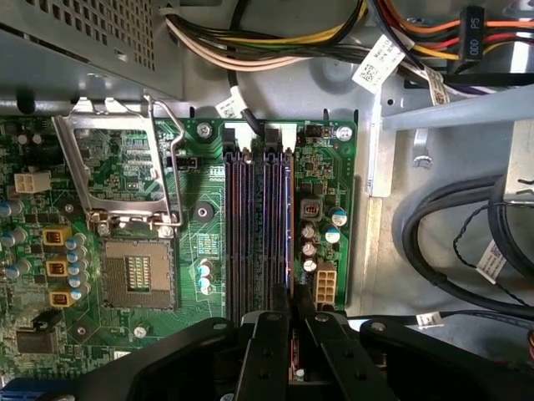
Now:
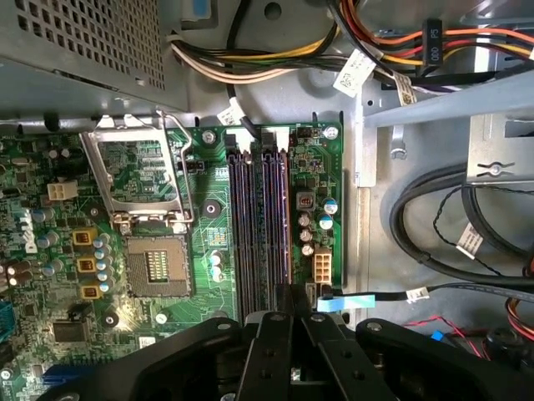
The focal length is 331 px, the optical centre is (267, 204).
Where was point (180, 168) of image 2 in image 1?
[169, 164]
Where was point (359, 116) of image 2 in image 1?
[376, 116]
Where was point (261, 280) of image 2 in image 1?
[255, 295]
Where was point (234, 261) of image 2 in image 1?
[226, 272]
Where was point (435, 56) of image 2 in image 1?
[474, 50]
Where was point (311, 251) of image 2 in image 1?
[314, 266]
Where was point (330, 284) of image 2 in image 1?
[333, 304]
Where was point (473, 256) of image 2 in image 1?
[494, 281]
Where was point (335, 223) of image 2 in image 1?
[342, 236]
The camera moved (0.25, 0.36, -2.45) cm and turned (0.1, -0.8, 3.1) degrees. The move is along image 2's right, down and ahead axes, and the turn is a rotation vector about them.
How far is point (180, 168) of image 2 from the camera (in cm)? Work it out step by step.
Match in image 1: (169, 164)
Lens distortion: small
Without the rotation = (169, 164) rotated by (-0.1, 0.8, -3.1) degrees = (172, 170)
Disparity in x = 172 − 180 = -8 px, too small to triangulate
Depth by eye ≈ 18.7 cm
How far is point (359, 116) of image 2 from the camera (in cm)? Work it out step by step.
Match in image 1: (376, 116)
Lens distortion: small
Without the rotation = (376, 116) rotated by (-0.1, 0.8, -3.1) degrees = (376, 110)
Disparity in x = 376 − 359 = 17 px
Pixels from centre = 376 − 267 = 109 px
Depth = (focal length × move right − pixels from centre × move ahead) ÷ disparity = (331 × 0.25 − 109 × (-2.45)) ÷ 17 = (82.75 − (-267.05)) ÷ 17 = 349.8 ÷ 17 = 20.6 cm
